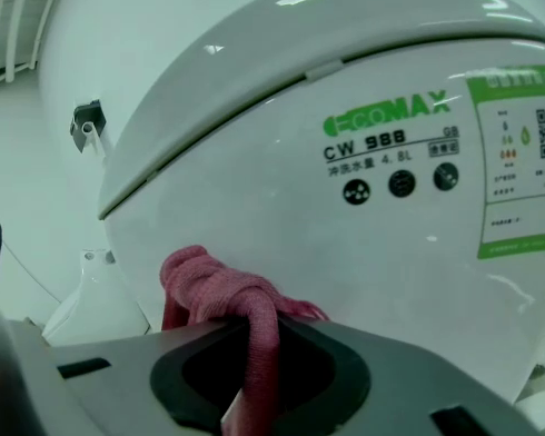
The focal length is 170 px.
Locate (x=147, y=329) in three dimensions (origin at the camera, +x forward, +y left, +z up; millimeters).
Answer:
(766, 782, -692)

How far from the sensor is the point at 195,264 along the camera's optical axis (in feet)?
0.338

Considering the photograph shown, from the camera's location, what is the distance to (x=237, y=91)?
0.061 m

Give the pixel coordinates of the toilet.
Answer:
[352, 134]

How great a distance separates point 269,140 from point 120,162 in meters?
0.113

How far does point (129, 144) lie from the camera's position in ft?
0.282

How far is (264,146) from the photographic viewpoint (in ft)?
0.221

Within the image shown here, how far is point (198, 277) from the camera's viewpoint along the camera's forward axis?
3.89 inches

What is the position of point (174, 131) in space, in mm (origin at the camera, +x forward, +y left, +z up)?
(75, 51, 46)

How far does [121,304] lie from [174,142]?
1.111 m

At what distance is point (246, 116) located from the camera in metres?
0.065

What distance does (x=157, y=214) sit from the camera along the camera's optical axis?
100mm

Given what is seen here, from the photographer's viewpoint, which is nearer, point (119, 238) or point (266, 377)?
point (266, 377)

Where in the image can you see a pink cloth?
(216,287)

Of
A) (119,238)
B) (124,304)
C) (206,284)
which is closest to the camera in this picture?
(206,284)

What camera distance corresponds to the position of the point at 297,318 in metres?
0.092

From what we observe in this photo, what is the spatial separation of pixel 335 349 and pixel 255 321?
49 mm

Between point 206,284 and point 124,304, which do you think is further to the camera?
point 124,304

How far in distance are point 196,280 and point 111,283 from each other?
3.395ft
